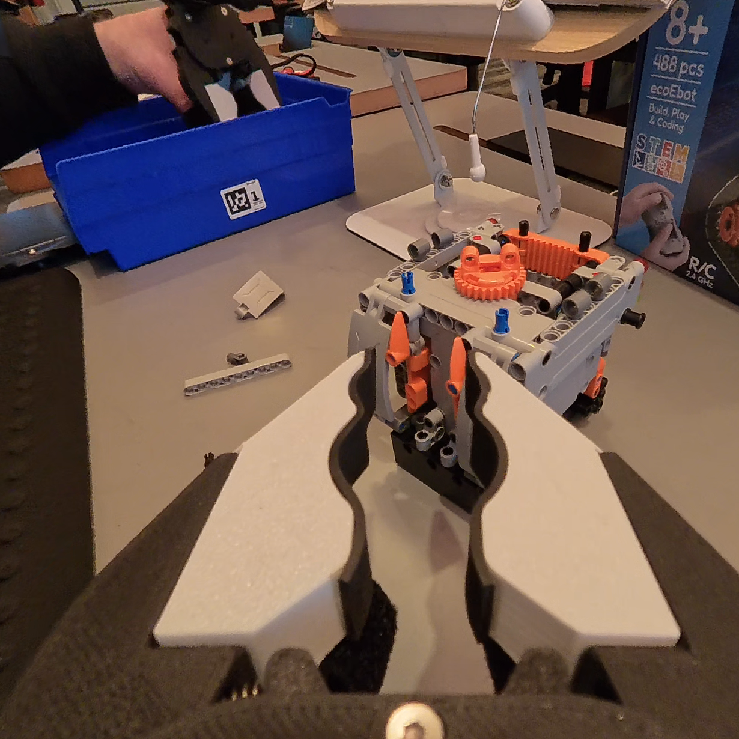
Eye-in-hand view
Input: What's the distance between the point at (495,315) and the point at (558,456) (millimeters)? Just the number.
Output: 91
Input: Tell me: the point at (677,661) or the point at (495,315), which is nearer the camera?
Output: point at (677,661)
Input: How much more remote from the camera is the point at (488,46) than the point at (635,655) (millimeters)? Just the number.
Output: 258
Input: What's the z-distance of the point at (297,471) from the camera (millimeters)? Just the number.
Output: 89
